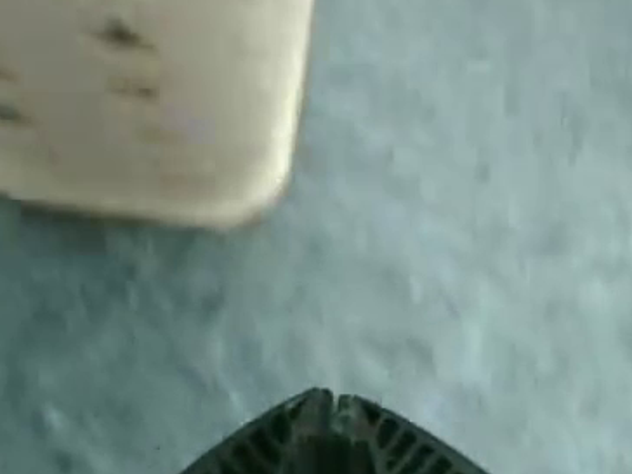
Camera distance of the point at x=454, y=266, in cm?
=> About 17.5 cm
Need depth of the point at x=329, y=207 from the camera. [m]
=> About 0.177 m
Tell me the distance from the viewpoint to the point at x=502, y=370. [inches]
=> About 6.6 in
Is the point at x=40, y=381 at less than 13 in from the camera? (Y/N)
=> Y
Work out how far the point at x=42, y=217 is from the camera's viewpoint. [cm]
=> About 17.3 cm
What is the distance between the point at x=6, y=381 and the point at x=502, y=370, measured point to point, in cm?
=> About 10.1 cm
